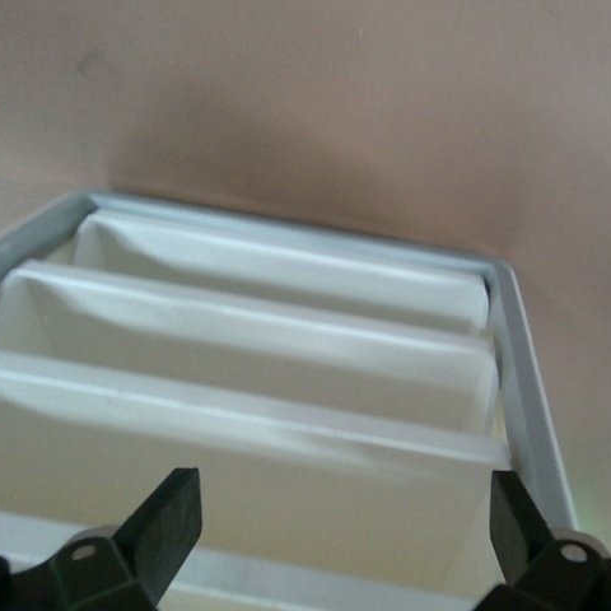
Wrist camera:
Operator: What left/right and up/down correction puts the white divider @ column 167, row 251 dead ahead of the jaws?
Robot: 123 mm to the left; 87 mm up
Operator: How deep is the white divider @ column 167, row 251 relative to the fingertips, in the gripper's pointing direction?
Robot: approximately 156 mm
